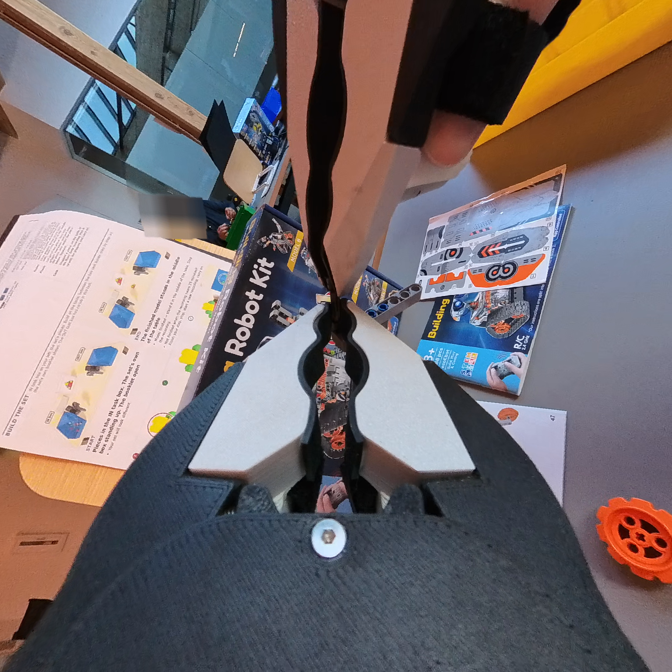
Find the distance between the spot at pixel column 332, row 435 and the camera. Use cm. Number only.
34.5
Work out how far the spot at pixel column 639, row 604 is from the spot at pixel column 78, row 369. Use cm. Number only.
51.7
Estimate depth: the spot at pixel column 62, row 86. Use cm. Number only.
309.8
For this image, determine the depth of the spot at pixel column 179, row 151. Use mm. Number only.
3680
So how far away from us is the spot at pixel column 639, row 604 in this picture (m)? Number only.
0.171
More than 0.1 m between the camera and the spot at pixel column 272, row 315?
Yep.
